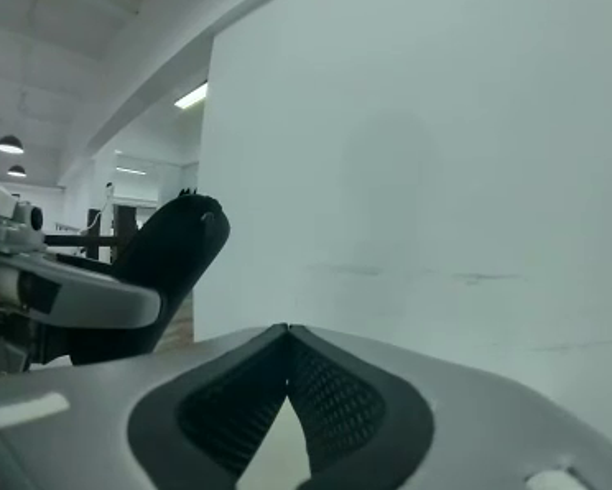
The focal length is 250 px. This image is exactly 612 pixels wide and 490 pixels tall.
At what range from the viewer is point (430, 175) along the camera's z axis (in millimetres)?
497

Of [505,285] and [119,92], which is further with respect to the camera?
[119,92]

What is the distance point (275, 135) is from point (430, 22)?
1.780ft

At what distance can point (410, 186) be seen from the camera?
1.709 feet

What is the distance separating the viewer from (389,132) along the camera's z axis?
1.763 ft

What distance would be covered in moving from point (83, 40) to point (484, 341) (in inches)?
181.82

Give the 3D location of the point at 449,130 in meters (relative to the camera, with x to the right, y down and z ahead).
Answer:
(0.316, -0.238, 0.466)

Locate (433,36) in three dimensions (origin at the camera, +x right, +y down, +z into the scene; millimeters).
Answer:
(326, -495, 451)

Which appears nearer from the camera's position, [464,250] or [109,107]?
[464,250]

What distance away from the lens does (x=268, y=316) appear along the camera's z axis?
2.449ft

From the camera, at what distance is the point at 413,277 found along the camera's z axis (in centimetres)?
52.7

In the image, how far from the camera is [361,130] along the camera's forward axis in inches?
22.56

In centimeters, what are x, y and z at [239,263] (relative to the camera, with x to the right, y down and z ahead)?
(-22.0, 6.5, 81.0)

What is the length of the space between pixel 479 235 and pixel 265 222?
0.559m

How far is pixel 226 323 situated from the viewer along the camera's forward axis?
85.7cm

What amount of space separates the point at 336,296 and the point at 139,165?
4551 millimetres

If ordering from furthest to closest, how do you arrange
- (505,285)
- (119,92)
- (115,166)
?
1. (115,166)
2. (119,92)
3. (505,285)

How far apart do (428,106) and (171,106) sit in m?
4.352

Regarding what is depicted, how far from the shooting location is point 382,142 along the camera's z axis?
0.547 m

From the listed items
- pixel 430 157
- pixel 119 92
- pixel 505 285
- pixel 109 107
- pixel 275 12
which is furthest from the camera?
pixel 109 107

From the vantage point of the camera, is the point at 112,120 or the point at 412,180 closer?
the point at 412,180

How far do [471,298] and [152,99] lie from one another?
7.206 feet

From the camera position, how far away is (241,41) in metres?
0.810
